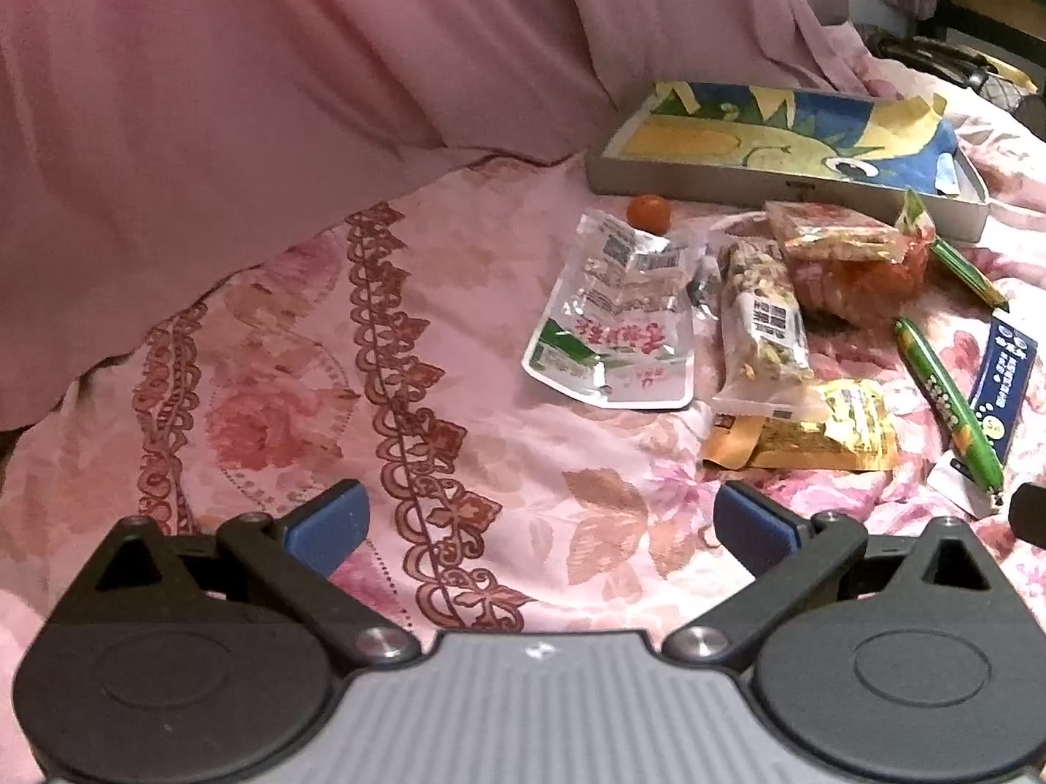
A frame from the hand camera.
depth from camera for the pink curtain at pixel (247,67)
Depth: 16.9 in.
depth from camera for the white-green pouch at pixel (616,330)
Depth: 12.8 in.
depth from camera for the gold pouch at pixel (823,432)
Depth: 9.9 in.
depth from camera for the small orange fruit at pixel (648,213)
Depth: 15.4 in.
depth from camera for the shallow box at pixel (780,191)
Depth: 15.1 in.
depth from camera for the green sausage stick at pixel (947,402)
Depth: 9.7 in.
